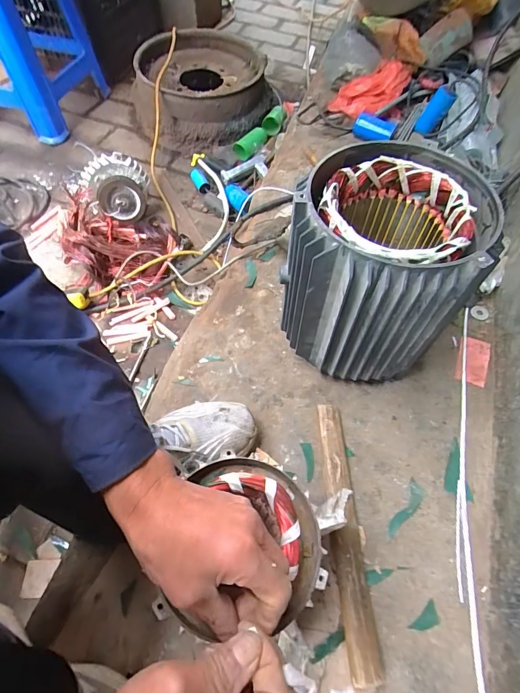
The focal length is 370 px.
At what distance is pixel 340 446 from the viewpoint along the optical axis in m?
0.535

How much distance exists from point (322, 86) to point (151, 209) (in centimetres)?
63.4

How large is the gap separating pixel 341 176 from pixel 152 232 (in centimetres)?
59.2

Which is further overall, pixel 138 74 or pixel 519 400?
pixel 138 74

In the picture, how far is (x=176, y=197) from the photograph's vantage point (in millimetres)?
1078

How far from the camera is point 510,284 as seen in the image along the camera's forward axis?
669 mm

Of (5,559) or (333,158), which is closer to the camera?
(333,158)

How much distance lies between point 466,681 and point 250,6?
8.057 feet

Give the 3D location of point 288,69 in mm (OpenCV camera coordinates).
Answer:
(112, -1087, 1456)

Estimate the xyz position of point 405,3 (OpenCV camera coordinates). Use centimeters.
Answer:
(39.7, -93.5, 101.1)

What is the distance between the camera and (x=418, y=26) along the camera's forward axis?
0.977m

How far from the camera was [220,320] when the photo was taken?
26.56 inches

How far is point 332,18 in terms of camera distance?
5.232 feet

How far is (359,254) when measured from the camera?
15.23 inches

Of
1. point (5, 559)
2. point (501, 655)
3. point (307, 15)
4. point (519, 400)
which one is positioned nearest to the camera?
point (501, 655)

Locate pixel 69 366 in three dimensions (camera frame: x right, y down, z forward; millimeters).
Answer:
(-140, 14, 271)

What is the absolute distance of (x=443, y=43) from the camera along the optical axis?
933 mm

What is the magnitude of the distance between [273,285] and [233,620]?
0.541m

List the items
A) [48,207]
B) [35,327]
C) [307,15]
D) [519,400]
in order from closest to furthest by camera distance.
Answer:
[35,327]
[519,400]
[48,207]
[307,15]

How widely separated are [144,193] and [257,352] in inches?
23.97

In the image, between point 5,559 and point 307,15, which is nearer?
point 5,559

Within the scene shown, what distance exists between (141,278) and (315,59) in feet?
4.306

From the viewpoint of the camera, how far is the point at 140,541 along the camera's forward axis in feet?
0.839
